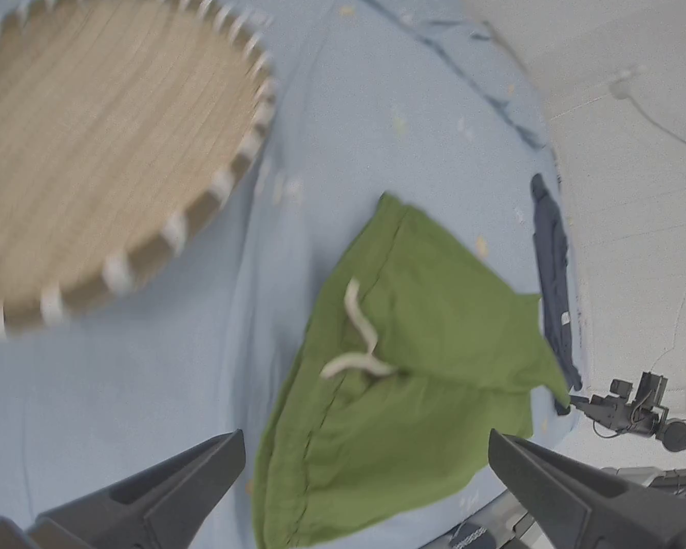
### Estimate the true distance between the surface at (566, 254) and the surface at (539, 206). Roughly is fine.
Roughly 23 centimetres.

### Camera distance of the surface at (566, 254)? Roughly is fine.
I'd estimate 68 centimetres.

### Which is farther from the spot the photo was taken from, the surface at (539, 206) or the surface at (333, 221)?
the surface at (539, 206)

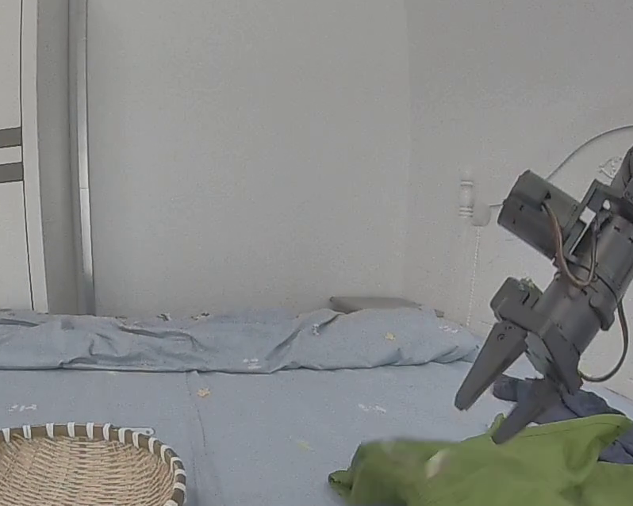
### Estimate the true distance between the surface at (28, 118) and the surface at (67, 242). Roughly is fine.
Roughly 56 centimetres.

### Camera distance of the surface at (68, 466)? Roughly is fine.
I'd estimate 36 centimetres.

### Which is farther from the spot the photo was taken from, the surface at (362, 220) or the surface at (28, 118)?
the surface at (362, 220)

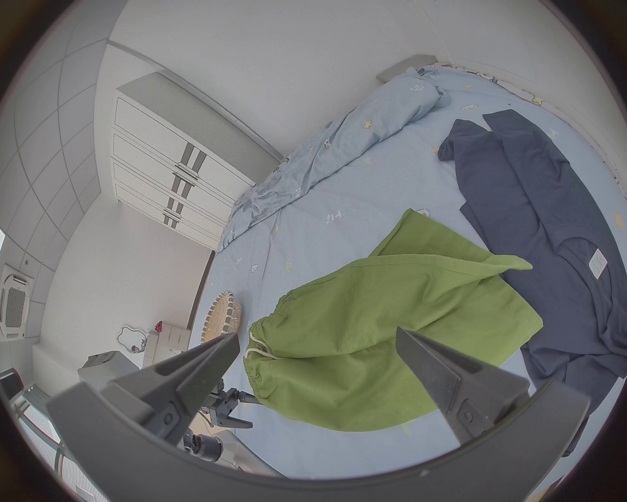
### Estimate the true distance between the surface at (448, 267) and the surface at (275, 129). Roughly is fine.
Roughly 175 centimetres.

### Camera distance of the surface at (217, 134)? Roughly is fine.
I'd estimate 113 centimetres.

### Which is farther from the spot the photo was taken from, the surface at (448, 267) or the surface at (274, 101)?
the surface at (274, 101)

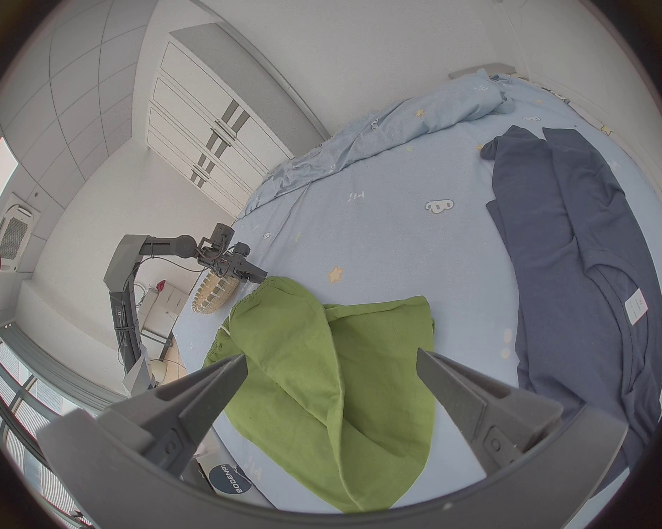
### Estimate the true distance between the surface at (273, 189) and the surface at (443, 382). Roughly is fine.
Roughly 107 centimetres.

### Camera distance of the surface at (250, 208)? Roughly is fine.
I'd estimate 116 centimetres.

### Which is farther from the spot the photo was taken from, the surface at (443, 382) or the surface at (308, 273)?
the surface at (308, 273)

